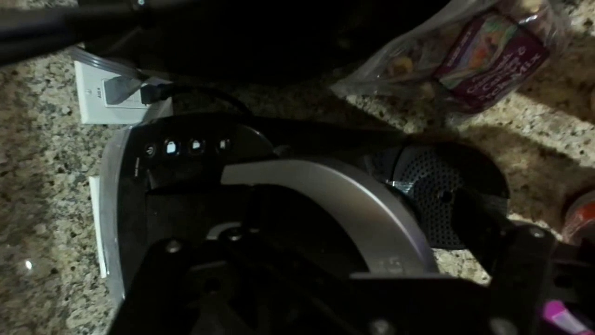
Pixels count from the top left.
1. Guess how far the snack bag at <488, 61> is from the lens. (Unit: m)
Looks like 0.282 m.
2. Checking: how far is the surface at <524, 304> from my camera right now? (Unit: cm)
About 7.6 cm from the camera.
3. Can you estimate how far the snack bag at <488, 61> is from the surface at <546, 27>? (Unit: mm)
Looks like 51 mm.
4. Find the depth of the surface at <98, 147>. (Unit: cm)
About 38.0 cm.
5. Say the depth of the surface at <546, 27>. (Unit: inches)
It's about 10.9 in away.
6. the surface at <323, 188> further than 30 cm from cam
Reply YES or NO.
NO.
